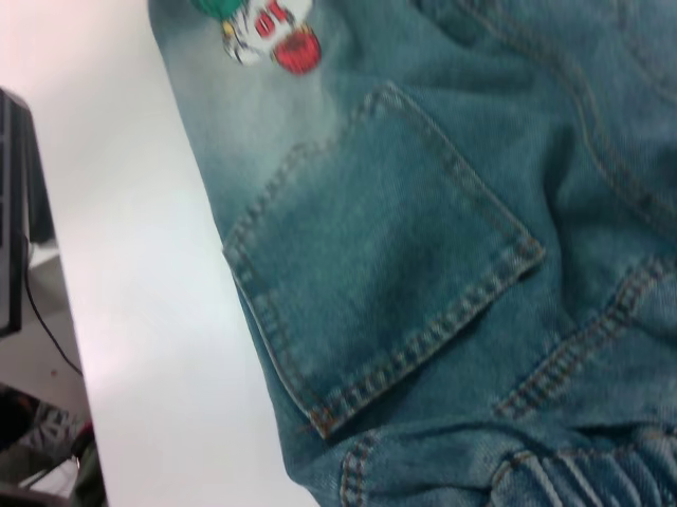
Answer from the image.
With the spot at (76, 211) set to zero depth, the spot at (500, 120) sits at -65 mm.
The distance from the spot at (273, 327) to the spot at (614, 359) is 139 mm.
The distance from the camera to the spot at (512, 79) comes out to 305 mm.
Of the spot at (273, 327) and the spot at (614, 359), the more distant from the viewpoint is the spot at (273, 327).
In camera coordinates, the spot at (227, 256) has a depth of 307 mm.
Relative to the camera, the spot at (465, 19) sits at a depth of 328 mm.
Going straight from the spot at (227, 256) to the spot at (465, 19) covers 170 mm.
